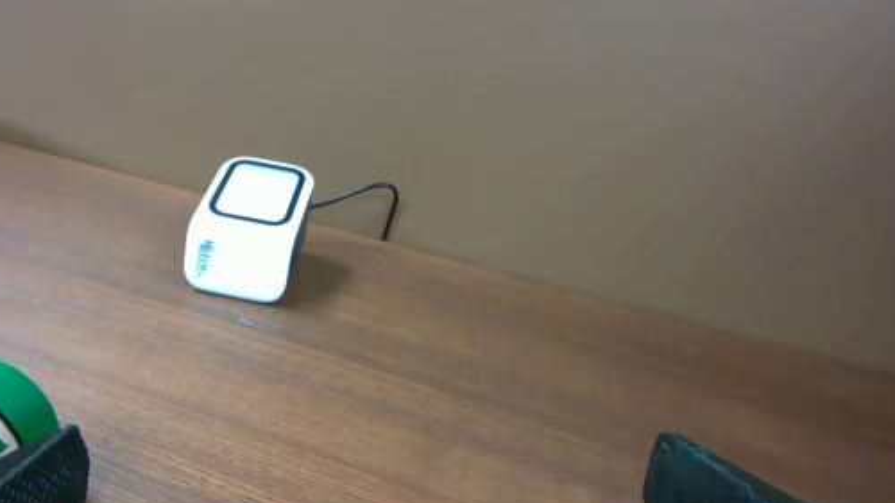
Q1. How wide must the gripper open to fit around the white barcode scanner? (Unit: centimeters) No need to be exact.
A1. Approx. 9 cm.

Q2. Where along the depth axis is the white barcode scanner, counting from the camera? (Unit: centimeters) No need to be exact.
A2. Approx. 50 cm.

